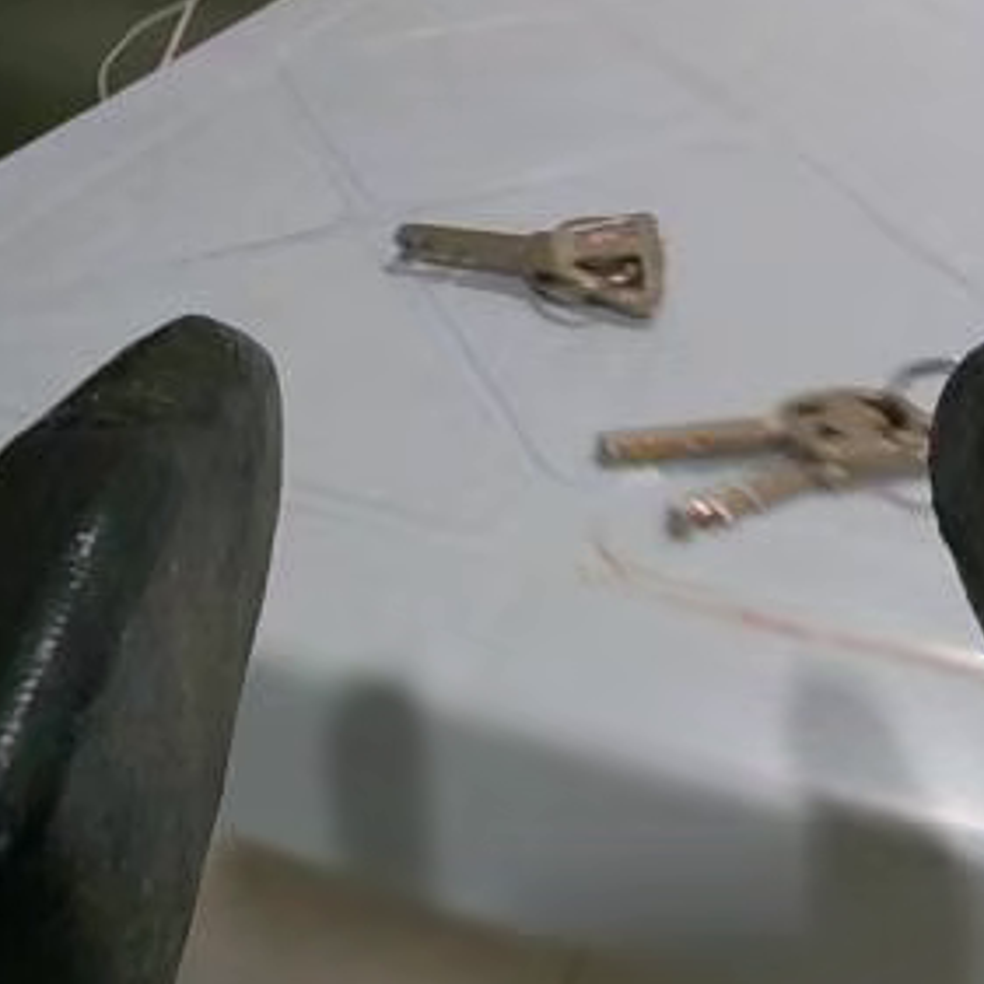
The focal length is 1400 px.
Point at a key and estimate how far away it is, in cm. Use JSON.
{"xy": [583, 264], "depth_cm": 28.5}
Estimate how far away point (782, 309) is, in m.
0.28
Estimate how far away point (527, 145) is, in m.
0.36
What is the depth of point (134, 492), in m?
0.07
